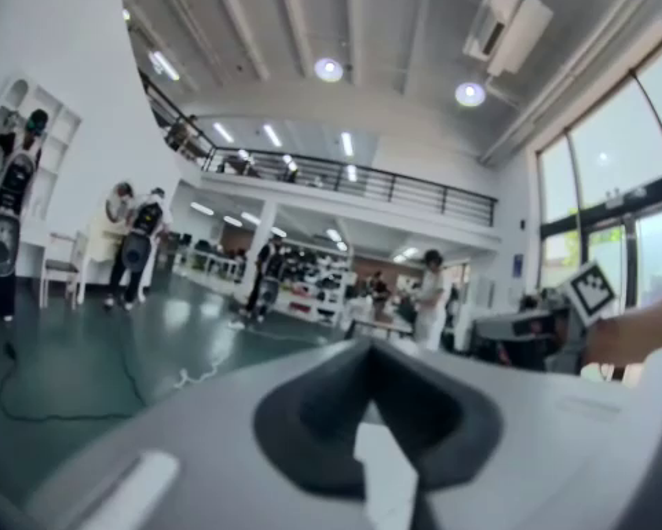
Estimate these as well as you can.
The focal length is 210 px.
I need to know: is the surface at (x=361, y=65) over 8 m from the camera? No
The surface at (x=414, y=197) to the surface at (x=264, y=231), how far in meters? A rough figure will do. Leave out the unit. 3.4
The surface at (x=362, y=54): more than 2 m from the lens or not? Yes
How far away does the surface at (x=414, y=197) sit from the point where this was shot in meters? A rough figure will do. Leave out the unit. 4.1
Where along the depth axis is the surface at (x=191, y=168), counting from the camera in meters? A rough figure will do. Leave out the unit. 4.5
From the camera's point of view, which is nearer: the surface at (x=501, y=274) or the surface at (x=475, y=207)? surface at (x=501, y=274)
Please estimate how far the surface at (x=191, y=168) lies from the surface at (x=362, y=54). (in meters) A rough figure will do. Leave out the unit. 5.0
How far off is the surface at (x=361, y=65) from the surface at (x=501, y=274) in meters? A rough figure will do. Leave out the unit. 6.0
